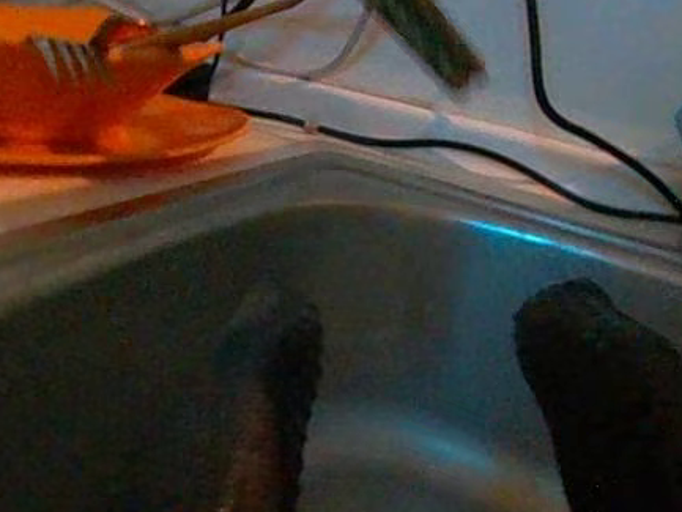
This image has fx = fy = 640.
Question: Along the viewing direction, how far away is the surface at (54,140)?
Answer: 34.1 cm

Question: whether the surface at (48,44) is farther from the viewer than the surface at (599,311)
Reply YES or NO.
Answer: YES

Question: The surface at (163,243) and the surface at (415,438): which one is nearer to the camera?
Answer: the surface at (163,243)

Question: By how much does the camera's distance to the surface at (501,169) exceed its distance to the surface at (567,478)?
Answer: 35.4 cm

